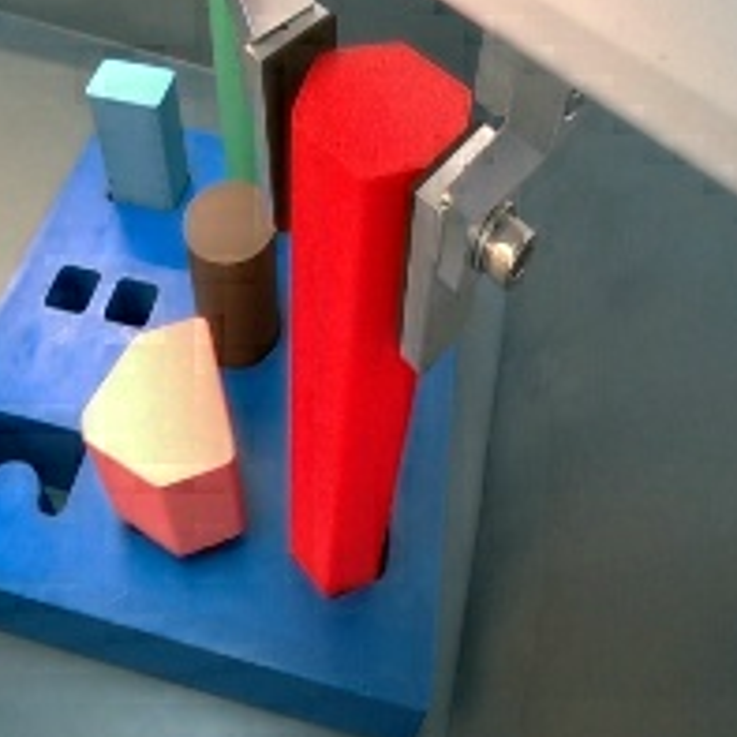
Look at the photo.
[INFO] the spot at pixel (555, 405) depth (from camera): 0.300 m
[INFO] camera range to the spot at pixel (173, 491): 0.192 m
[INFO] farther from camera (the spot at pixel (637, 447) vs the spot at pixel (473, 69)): The spot at pixel (473, 69)
